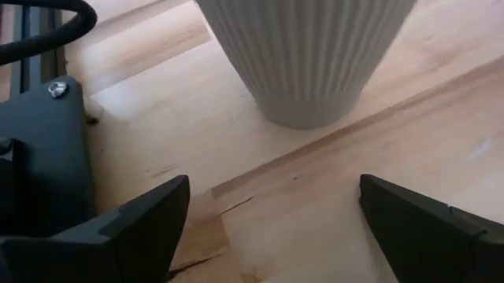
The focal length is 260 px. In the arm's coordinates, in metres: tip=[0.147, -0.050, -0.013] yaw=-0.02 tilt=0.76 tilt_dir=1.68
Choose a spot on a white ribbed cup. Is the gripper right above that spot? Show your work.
White ribbed cup: pixel (306, 54)
Going straight down, the gripper lands at: (278, 193)
Error right in the picture ≈ 0.011 m
Error up in the picture ≈ 0.023 m
Picture right, in the arm's axes = (cos(yaw), sin(yaw)) = (cos(-0.02), sin(-0.02)) = (1.000, -0.020)
Picture up, in the arm's axes = (-sin(yaw), cos(yaw)) = (0.020, 1.000)
Move = error right × picture right + error up × picture up = 0.011 × (1.000, -0.020) + 0.023 × (0.020, 1.000) = (0.011, 0.023) m
Goal = tip + move = (0.147, -0.050) + (0.011, 0.023) = (0.158, -0.027) m
Distance to move = √(0.011² + 0.023²) = 0.025 m
Lined up (within 0.02 m)? 0.025 ≥ 0.02, so no
